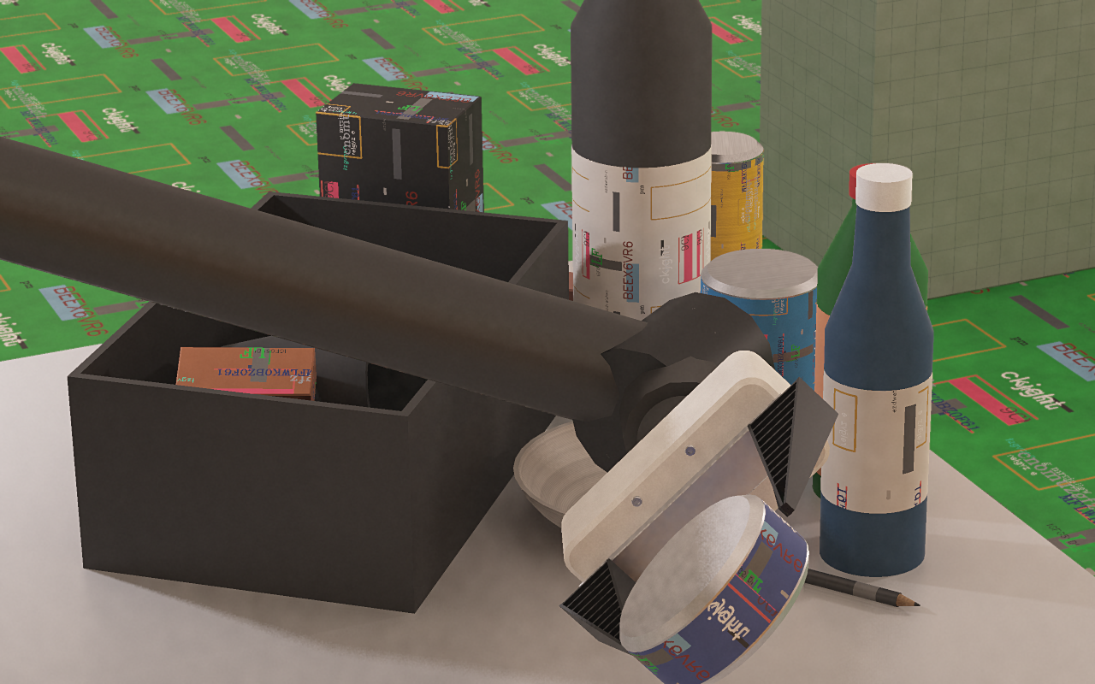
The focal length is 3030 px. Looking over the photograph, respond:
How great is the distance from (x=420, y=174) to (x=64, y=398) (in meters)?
0.269

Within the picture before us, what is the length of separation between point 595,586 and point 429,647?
0.942 ft

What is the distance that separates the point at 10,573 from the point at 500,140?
289.5 centimetres

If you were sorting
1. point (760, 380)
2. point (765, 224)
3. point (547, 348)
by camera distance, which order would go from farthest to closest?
point (765, 224)
point (547, 348)
point (760, 380)

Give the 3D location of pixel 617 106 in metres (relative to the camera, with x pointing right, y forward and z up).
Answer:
(0.043, 1.855, 0.144)

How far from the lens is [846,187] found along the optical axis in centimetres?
393.5

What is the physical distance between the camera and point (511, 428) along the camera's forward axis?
5.943 ft

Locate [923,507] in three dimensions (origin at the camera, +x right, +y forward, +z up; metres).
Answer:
(0.211, 1.701, -0.093)

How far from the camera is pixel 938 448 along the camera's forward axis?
356.5cm

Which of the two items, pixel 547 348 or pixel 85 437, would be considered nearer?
pixel 547 348

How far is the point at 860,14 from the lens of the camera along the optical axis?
12.530 ft

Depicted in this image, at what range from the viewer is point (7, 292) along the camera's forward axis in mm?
4046

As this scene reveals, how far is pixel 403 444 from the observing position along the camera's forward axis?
1.629 m

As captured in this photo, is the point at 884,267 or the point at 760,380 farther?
the point at 884,267

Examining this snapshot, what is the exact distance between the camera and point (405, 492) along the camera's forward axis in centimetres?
164.0

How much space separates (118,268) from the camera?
1.446 m

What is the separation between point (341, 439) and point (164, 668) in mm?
155
